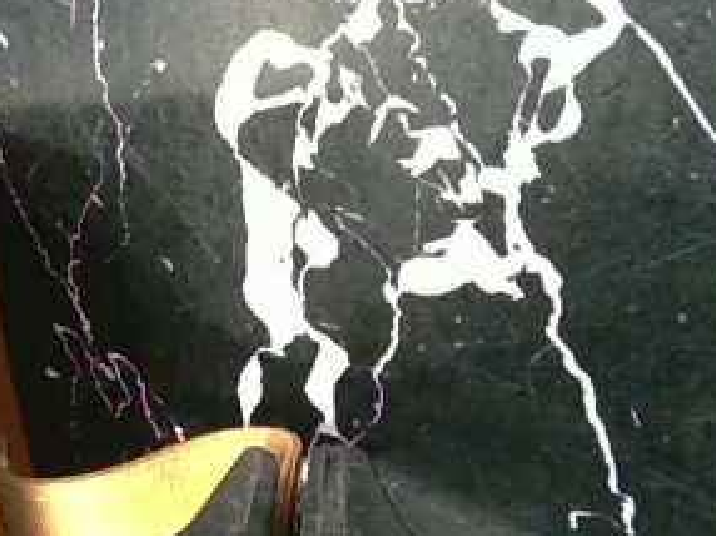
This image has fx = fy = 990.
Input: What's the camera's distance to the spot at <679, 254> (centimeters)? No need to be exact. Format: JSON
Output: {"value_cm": 13}
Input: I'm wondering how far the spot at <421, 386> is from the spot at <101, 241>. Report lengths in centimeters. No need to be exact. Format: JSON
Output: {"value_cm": 6}
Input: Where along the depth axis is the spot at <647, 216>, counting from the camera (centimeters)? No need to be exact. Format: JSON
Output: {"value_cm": 13}
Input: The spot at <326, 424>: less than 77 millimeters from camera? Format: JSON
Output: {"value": false}
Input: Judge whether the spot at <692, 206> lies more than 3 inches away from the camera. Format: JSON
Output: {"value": true}
